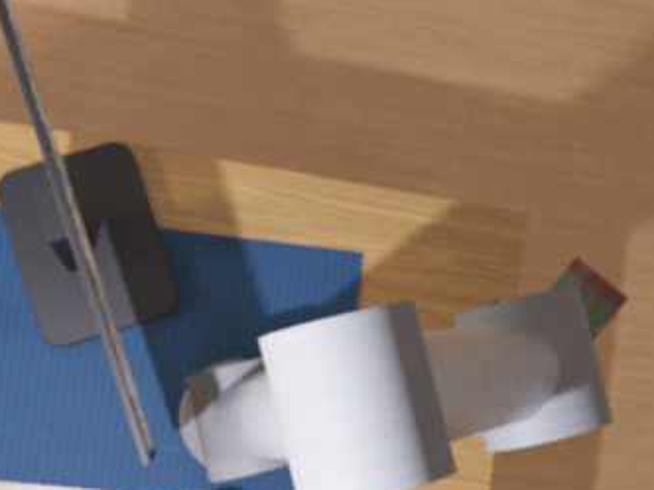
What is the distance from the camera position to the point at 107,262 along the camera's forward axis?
1541 millimetres

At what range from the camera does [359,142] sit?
227.3 centimetres

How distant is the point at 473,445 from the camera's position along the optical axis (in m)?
1.577

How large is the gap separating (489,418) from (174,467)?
0.704 meters

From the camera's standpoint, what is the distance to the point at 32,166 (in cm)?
154.5

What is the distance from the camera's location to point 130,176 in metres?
1.558

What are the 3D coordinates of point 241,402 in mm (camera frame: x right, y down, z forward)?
(-73, 135, 1096)

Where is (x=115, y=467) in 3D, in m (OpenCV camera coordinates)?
(-0.252, 0.264, 1.520)

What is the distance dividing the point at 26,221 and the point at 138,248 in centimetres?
13.6

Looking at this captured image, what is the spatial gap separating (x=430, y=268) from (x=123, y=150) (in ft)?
1.319

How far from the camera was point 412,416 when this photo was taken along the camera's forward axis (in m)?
0.787

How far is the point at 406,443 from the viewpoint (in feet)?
2.561

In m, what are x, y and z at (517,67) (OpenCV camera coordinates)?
(0.341, -0.317, 2.325)

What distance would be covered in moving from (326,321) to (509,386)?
194 mm

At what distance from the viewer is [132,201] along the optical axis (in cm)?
155.4

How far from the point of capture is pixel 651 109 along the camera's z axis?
234.6 centimetres
